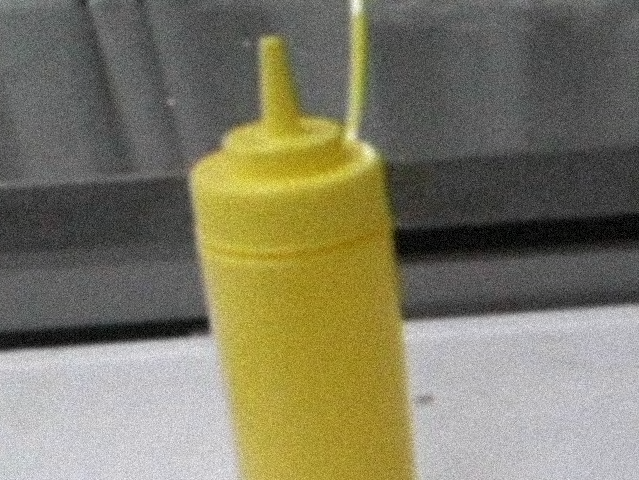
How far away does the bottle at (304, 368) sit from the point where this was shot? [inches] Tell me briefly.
13.9 in or so.
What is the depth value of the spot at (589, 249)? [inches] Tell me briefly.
23.9 in from the camera.
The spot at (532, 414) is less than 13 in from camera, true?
No
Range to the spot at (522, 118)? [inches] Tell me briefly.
Maybe 25.0 in.
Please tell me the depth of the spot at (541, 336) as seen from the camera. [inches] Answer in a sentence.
It's about 22.9 in away.
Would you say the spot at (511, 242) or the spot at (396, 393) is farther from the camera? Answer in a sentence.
The spot at (511, 242) is the more distant one.
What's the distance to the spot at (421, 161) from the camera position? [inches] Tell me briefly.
22.9 in.
